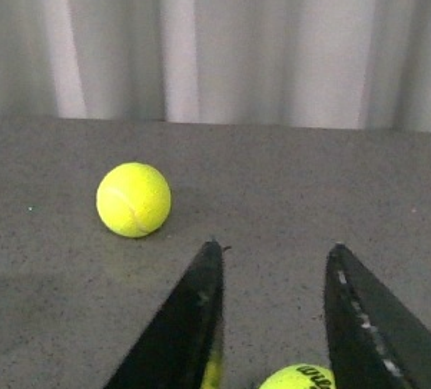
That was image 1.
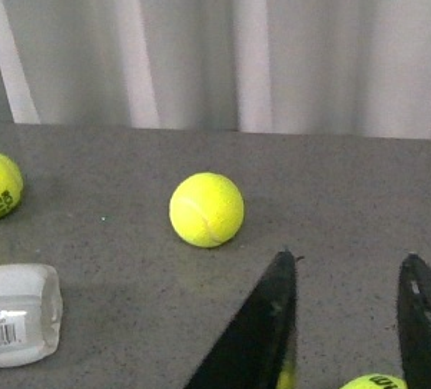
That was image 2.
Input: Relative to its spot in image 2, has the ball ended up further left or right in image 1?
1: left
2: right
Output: 1: left
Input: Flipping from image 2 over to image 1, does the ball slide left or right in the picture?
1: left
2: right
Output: 1: left
